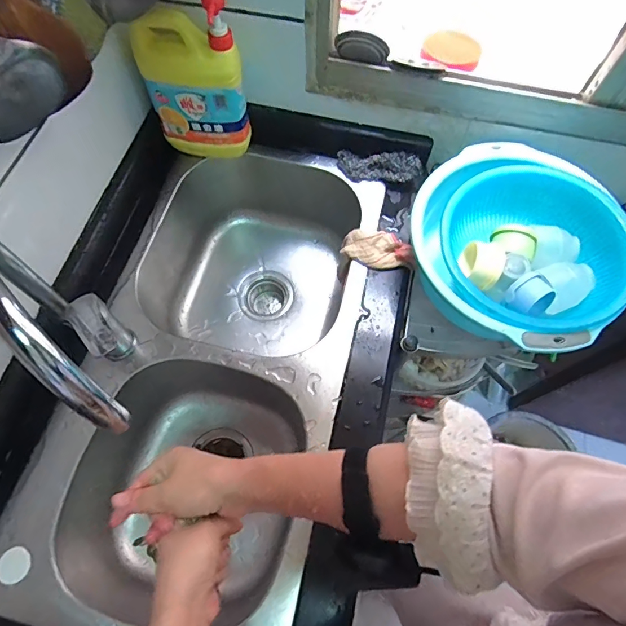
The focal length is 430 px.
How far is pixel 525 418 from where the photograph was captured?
43.02 inches

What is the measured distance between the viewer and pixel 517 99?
1.958 feet

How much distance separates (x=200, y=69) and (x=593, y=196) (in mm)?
581

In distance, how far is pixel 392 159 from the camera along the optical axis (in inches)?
28.28

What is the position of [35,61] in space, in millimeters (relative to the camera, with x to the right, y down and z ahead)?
(-261, -237, 403)

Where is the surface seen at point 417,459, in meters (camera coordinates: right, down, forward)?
(0.074, 0.103, 0.301)

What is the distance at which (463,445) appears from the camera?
11.17 inches

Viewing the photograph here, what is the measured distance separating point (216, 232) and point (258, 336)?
0.777 feet

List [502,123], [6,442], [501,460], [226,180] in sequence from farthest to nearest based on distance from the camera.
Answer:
1. [226,180]
2. [502,123]
3. [6,442]
4. [501,460]

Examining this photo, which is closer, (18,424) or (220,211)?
(18,424)

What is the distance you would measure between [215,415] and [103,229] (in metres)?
0.353

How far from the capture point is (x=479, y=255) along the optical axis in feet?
2.053

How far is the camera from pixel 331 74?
653 mm

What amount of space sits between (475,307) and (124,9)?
0.565m

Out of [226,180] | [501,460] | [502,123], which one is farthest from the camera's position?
[226,180]

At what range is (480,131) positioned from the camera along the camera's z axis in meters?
0.674

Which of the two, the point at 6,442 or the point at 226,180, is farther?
the point at 226,180

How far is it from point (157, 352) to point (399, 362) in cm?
35.7

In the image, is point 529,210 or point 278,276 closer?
point 529,210

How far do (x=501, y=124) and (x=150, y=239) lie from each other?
0.576 metres

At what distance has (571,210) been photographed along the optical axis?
630 mm

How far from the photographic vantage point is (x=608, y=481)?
24.2 centimetres

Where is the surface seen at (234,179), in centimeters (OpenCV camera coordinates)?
(-14.5, -24.9, 79.5)
